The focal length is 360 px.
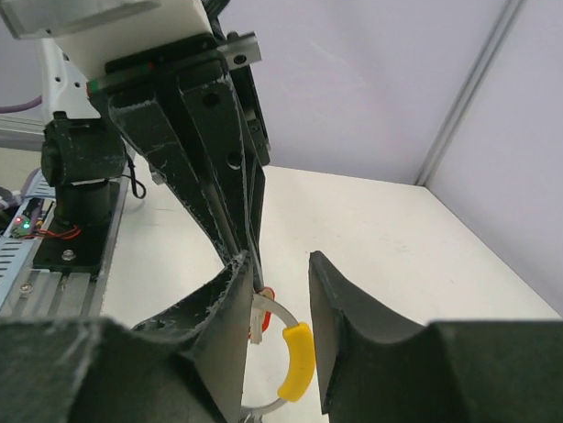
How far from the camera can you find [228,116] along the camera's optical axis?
0.161m

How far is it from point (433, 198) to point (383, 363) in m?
0.906

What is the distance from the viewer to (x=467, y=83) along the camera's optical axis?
841mm

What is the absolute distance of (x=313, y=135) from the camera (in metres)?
0.837

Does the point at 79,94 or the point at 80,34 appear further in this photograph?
the point at 79,94

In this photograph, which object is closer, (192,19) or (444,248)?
(192,19)

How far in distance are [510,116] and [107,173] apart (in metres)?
0.773

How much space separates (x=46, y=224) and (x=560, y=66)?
35.20 inches

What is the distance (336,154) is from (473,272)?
0.412 metres

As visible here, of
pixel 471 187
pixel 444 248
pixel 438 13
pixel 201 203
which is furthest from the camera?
pixel 471 187

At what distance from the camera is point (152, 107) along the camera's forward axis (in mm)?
150

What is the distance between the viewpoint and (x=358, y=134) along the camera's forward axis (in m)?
0.862

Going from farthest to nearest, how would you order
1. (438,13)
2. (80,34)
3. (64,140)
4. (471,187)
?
1. (471,187)
2. (438,13)
3. (64,140)
4. (80,34)

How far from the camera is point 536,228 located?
26.14 inches

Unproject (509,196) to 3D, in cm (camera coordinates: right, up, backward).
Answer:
(46.9, 3.0, -72.4)

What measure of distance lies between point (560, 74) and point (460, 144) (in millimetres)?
241

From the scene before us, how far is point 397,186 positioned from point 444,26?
14.26 inches

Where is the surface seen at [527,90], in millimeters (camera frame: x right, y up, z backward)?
(496, 244, -710)

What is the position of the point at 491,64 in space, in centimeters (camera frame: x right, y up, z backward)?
(47.5, 33.1, -79.7)

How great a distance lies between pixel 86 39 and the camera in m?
0.138

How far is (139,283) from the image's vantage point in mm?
422

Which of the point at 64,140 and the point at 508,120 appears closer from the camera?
the point at 64,140

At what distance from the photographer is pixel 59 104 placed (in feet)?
1.284
